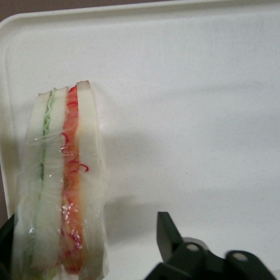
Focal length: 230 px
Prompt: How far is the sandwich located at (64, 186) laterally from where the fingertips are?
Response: Left 0.015 metres.

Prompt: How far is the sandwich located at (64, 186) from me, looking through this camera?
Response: Roughly 0.130 metres.

